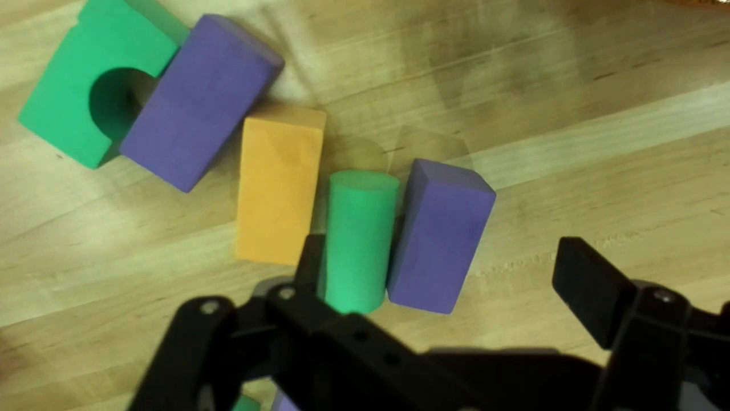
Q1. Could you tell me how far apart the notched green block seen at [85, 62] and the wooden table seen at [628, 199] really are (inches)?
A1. 11.7 inches

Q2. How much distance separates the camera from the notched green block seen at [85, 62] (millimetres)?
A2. 185 millimetres

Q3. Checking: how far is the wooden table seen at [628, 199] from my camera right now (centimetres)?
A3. 25.4 centimetres

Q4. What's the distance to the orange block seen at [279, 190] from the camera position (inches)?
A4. 8.0 inches

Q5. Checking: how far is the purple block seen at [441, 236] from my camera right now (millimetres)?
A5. 210 millimetres

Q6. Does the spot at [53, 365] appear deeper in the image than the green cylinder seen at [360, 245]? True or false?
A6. True

